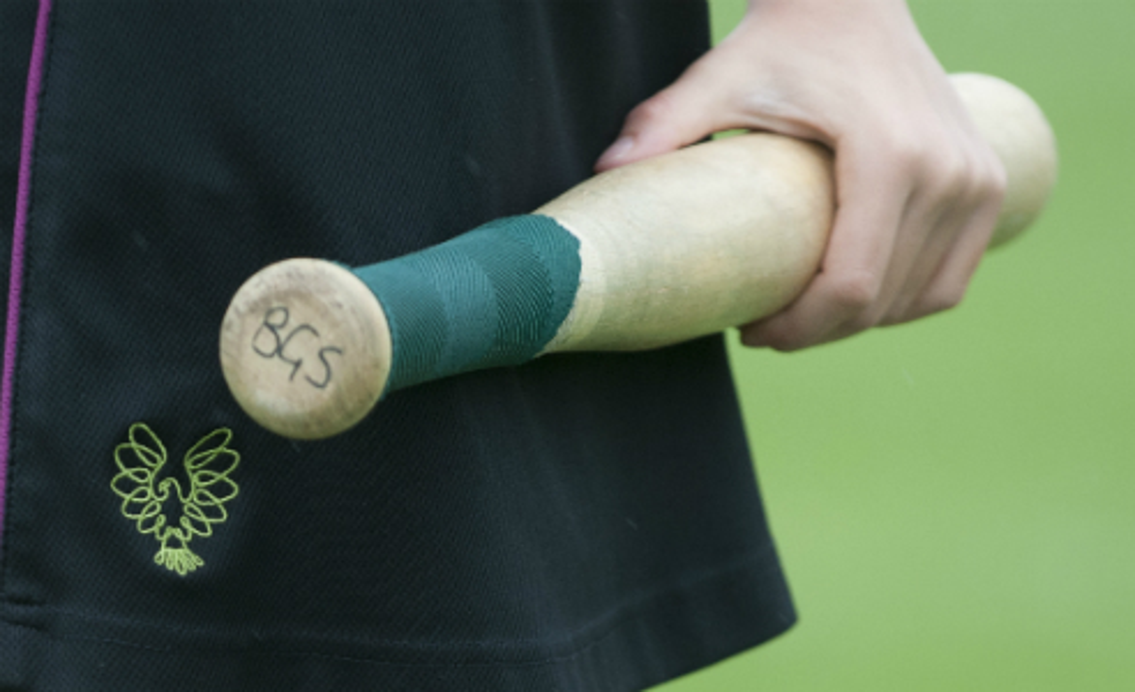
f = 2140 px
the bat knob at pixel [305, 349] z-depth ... 60.1 cm
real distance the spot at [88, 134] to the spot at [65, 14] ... 4.0 cm
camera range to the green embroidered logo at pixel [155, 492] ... 71.9 cm
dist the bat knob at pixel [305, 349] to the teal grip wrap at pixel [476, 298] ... 7.1 cm
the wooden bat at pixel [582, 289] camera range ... 70.0 cm
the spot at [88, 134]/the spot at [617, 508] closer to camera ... The spot at [88, 134]
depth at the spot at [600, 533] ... 80.8 cm
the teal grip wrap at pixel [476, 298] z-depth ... 65.4 cm
